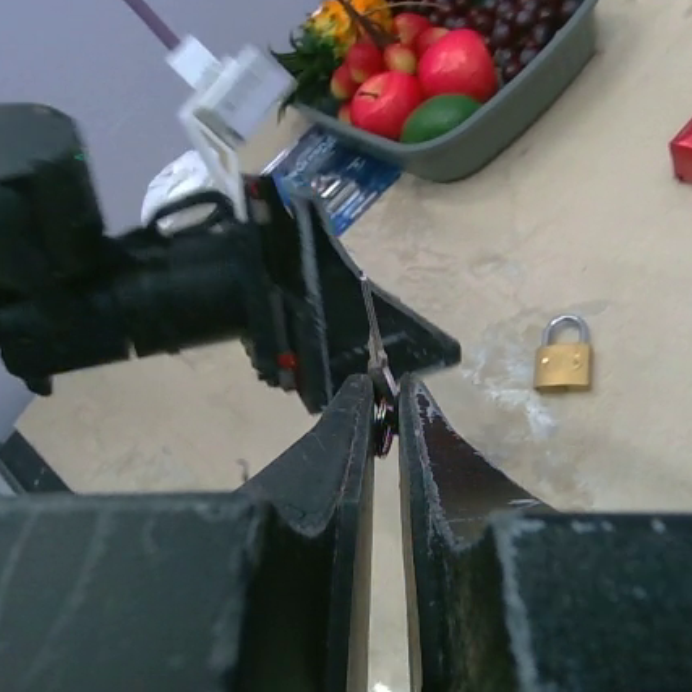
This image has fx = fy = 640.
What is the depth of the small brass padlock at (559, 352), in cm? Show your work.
Physical size: about 3.5 cm
Edges: (537, 352), (590, 352)
Apparent size = 590 - 537 = 53 px
Depth = focal length * physical size / apparent size = 640 * 3.5 / 53 = 42.3 cm
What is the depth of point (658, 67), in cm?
54.9
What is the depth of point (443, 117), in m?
0.551
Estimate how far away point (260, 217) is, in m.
0.284
